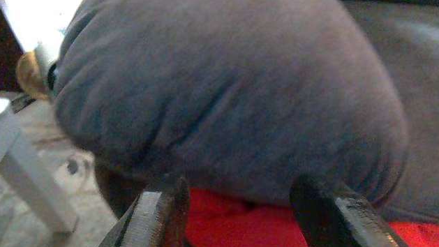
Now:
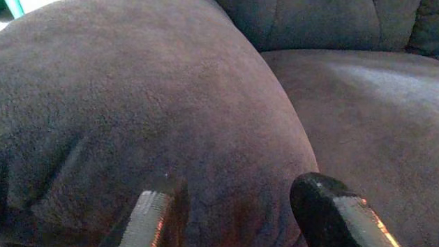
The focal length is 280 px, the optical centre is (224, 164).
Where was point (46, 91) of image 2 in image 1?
[196, 35]
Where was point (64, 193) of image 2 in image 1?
[210, 135]
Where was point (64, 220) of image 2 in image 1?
[203, 160]
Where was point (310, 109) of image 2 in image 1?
hidden
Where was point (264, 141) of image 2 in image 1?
[380, 99]
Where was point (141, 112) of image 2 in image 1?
[283, 62]
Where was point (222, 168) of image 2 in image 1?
[347, 121]
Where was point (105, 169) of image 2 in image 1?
[250, 114]
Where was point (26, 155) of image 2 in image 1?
[183, 97]
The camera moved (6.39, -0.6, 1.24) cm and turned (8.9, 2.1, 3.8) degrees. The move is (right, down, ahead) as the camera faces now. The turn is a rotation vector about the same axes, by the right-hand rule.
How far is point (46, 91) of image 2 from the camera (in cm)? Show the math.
In image 1: (196, 35)
Lens distortion: small
With the camera's turn undone = (196, 35) rotated by (-8.9, -2.1, -3.8) degrees = (181, 86)
Disparity in x = 181 − 46 = 135 px
Pixels from centre = 181 − 224 = -43 px
Depth = (focal length × move right − pixels from centre × move ahead) ÷ disparity = (280 × 6.39 − (-43) × 1.24) ÷ 135 = (1789.2 − (-53.32)) ÷ 135 = 1842.52 ÷ 135 = 13.6 cm
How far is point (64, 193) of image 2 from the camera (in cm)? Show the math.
In image 1: (210, 135)
Lens distortion: small
With the camera's turn undone = (210, 135) rotated by (-8.9, -2.1, -3.8) degrees = (199, 180)
Disparity in x = 199 − 64 = 135 px
Pixels from centre = 199 − 224 = -25 px
Depth = (focal length × move right − pixels from centre × move ahead) ÷ disparity = (280 × 6.39 − (-25) × 1.24) ÷ 135 = (1789.2 − (-31)) ÷ 135 = 1820.2 ÷ 135 = 13.5 cm
